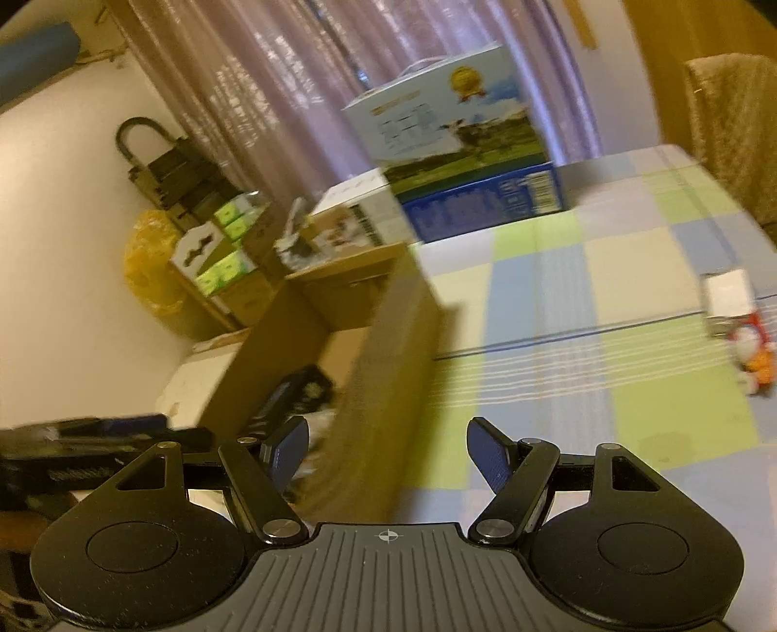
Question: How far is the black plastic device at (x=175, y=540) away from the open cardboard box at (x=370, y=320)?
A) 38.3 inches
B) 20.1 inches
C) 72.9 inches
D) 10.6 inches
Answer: B

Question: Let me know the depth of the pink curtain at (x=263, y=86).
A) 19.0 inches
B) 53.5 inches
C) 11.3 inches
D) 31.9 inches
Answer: B

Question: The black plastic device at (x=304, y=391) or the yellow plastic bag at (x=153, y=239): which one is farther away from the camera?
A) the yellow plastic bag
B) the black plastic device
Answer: A

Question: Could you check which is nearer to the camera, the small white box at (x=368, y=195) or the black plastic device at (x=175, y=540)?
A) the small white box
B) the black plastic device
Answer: B

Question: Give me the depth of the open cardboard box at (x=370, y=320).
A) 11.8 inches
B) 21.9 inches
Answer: B

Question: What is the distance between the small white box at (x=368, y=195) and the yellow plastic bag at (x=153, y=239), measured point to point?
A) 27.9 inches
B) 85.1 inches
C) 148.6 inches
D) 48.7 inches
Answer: D

